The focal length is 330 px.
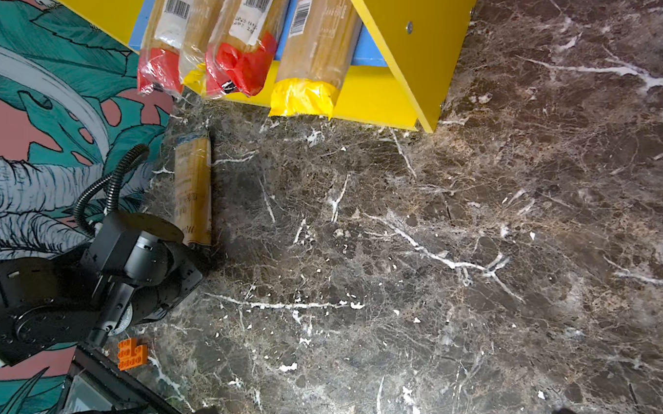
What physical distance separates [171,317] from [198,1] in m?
0.47

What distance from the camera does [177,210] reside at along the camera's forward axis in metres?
0.65

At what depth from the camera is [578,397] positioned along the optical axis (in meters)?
0.28

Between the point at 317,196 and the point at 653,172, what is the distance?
1.350ft

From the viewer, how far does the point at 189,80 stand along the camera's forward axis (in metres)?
0.48

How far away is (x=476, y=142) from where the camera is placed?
0.40m

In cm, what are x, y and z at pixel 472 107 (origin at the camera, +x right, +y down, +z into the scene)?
(18.5, -12.1, 41.8)

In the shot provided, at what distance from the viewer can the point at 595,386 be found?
27.5 centimetres

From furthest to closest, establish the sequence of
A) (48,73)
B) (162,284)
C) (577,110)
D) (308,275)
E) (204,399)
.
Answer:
1. (48,73)
2. (204,399)
3. (308,275)
4. (162,284)
5. (577,110)

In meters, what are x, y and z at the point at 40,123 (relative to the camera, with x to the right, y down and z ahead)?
(-0.499, -0.131, 0.669)

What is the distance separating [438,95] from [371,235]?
0.629ft

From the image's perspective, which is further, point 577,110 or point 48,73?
point 48,73

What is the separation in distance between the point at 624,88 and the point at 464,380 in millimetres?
350

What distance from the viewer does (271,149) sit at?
59.2 centimetres

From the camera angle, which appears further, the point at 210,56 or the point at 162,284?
the point at 162,284

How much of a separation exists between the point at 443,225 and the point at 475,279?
74 millimetres

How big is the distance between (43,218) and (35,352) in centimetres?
43.8

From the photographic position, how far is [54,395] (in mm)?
737

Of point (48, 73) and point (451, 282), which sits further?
point (48, 73)

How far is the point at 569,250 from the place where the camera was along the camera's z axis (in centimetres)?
31.7

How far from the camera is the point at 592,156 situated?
0.33 m

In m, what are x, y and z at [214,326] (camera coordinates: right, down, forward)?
(-0.189, 0.187, 0.560)

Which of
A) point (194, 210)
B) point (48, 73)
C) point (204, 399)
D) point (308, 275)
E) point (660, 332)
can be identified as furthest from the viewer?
point (48, 73)
